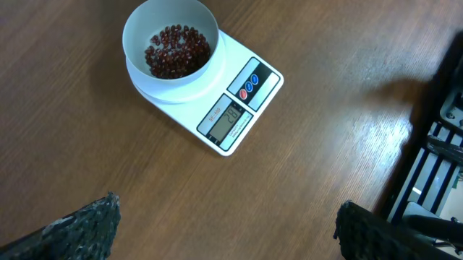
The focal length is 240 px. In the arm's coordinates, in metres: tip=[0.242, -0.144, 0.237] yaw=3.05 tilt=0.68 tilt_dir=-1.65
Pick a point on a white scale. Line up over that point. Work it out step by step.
White scale: pixel (218, 111)
Where the gripper would land: (232, 191)
Offset right in the picture: about -0.021 m
Offset up in the picture: about 0.113 m
Picture right, in the arm's axes = (cos(yaw), sin(yaw)) = (cos(3.05), sin(3.05)) = (-0.996, 0.091)
Picture up, in the arm's axes = (-sin(yaw), cos(yaw)) = (-0.091, -0.996)
Move = offset right * picture right + offset up * picture up = -0.021 * (-0.996, 0.091) + 0.113 * (-0.091, -0.996) = (0.011, -0.114) m
Goal = tip + move = (0.242, -0.144) + (0.011, -0.114) = (0.253, -0.258) m
Distance to move = sqrt(0.011^2 + (-0.114)^2) = 0.115 m
Lined up already (within 0.02 m)? 0.115 >= 0.02, so no
